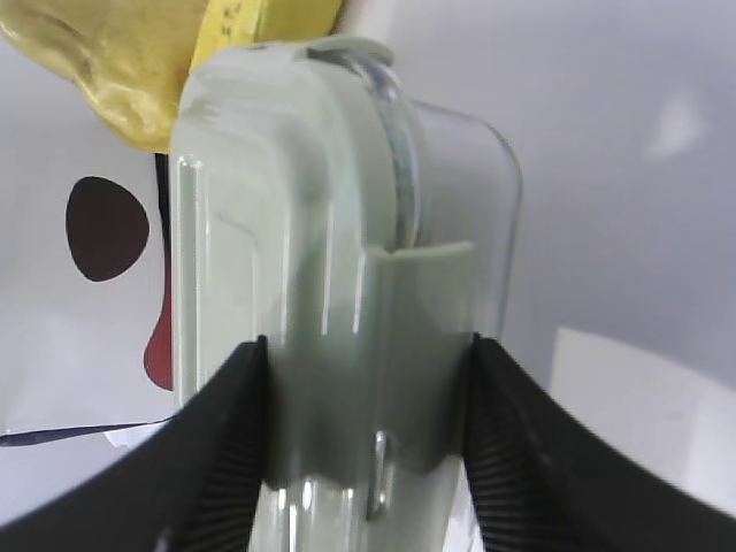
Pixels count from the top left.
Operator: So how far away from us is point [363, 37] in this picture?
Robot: It's about 0.177 m away.
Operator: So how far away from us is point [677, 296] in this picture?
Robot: It's about 0.117 m away.
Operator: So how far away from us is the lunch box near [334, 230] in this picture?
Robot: It's about 0.100 m away.
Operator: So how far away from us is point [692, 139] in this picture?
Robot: It's about 0.111 m away.
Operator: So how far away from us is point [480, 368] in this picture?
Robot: It's about 0.102 m away.
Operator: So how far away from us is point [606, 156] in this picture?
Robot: It's about 0.125 m away.
